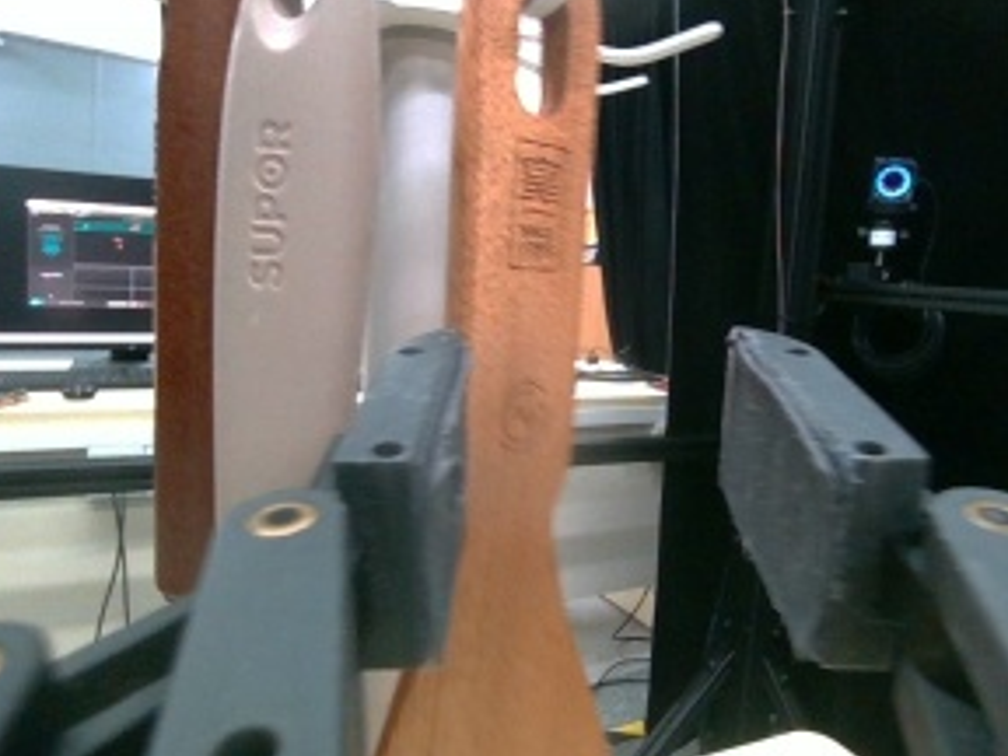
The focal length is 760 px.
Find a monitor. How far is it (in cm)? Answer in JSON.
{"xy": [54, 229], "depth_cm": 145.2}
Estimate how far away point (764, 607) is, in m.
1.417
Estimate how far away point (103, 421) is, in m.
1.181
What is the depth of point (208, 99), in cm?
12.6
